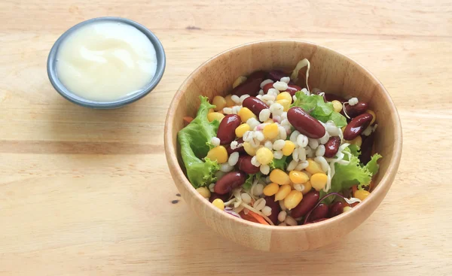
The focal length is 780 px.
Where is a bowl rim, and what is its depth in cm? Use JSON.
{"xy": [286, 228], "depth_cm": 35.3}
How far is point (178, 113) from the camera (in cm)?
40.0
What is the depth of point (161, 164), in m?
0.440
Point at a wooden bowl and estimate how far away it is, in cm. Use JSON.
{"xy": [322, 79], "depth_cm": 42.8}
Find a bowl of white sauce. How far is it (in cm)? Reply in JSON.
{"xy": [106, 62], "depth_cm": 47.4}
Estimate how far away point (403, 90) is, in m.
0.467
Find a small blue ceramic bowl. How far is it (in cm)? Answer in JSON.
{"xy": [121, 100], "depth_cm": 45.0}
